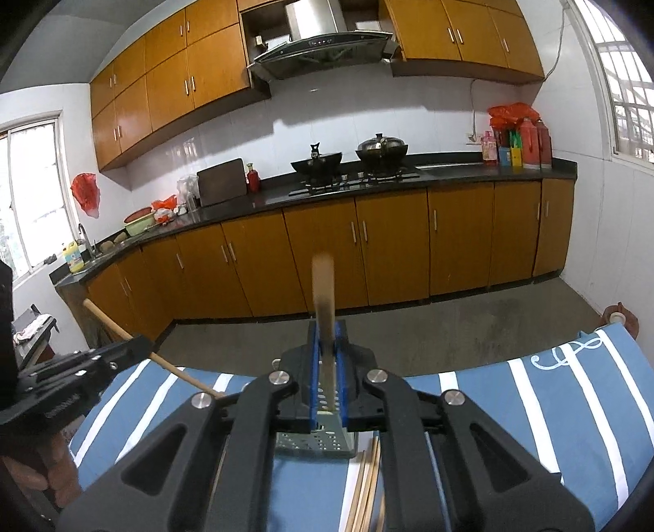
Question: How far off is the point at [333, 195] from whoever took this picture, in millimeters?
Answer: 1244 mm

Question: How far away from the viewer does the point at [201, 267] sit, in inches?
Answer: 59 in

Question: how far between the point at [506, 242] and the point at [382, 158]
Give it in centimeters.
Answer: 92 cm

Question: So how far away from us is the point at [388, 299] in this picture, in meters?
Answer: 1.50 m

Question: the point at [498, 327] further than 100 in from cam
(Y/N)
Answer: N

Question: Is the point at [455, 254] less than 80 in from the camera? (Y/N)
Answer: Y

